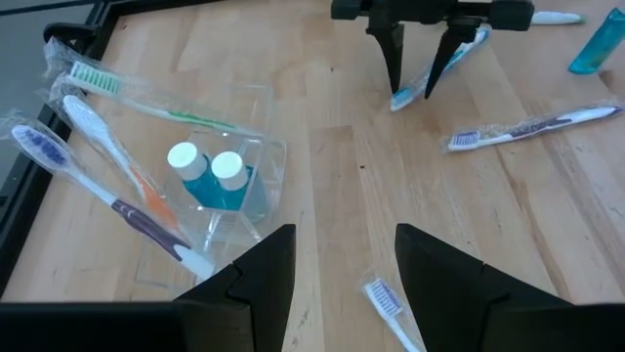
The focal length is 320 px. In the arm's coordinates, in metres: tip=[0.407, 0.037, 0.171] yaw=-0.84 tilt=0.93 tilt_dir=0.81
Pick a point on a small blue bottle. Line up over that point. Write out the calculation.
Small blue bottle: at (608, 35)
Going straight down, the gripper lands at: (352, 320)
Gap right in the picture ~ 0.272 m
Gap up in the picture ~ 0.249 m
Picture right, in the arm's axes = (cos(yaw), sin(yaw)) = (cos(-0.84), sin(-0.84)) = (0.667, -0.745)
Picture up, in the arm's axes = (-sin(yaw), cos(yaw)) = (0.745, 0.667)
Move = gap right * picture right + gap up * picture up = 0.272 * (0.667, -0.745) + 0.249 * (0.745, 0.667) = (0.367, -0.037) m
Target = tip + move = (0.407, 0.037) + (0.367, -0.037) = (0.774, 0.000) m
Length of the move = sqrt(0.367**2 + (-0.037)**2) = 0.369 m
Already lined up (within 0.02 m)? 0.369 >= 0.02, so no
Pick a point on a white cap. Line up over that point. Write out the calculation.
White cap: at (229, 170)
Going straight down, the gripper lands at: (352, 320)
Gap right in the picture ~ -0.080 m
Gap up in the picture ~ 0.082 m
Picture right, in the arm's axes = (cos(yaw), sin(yaw)) = (cos(-0.84), sin(-0.84)) = (0.667, -0.745)
Picture up, in the arm's axes = (-sin(yaw), cos(yaw)) = (0.745, 0.667)
Move = gap right * picture right + gap up * picture up = -0.080 * (0.667, -0.745) + 0.082 * (0.745, 0.667) = (0.008, 0.114) m
Target = tip + move = (0.407, 0.037) + (0.008, 0.114) = (0.415, 0.151) m
Length of the move = sqrt(0.008**2 + 0.114**2) = 0.114 m
Already lined up (within 0.02 m)? 0.114 >= 0.02, so no
